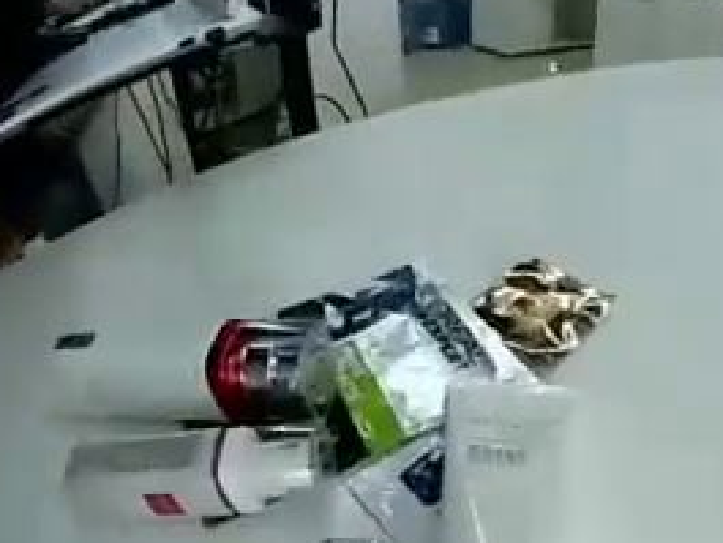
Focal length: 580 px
true distance the point at 577,189 to the point at 437,372 (centimeters) ... 21.2
distance camera to the point at 465,315 (centimeters) ... 29.2
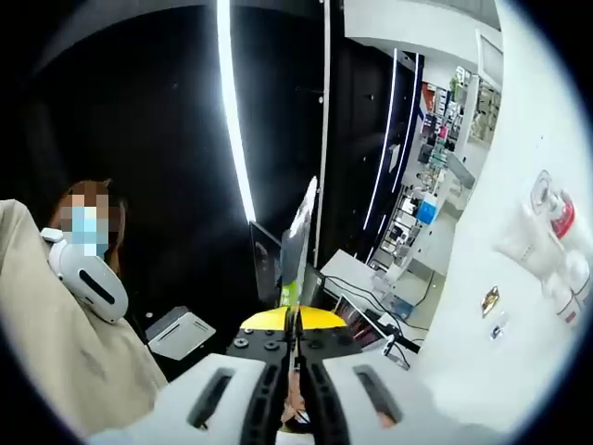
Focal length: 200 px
true distance the point at 288,152 to the point at 178,197 (centimeters) ... 151.9
distance camera to the point at 378,277 (centimeters) ... 373.6
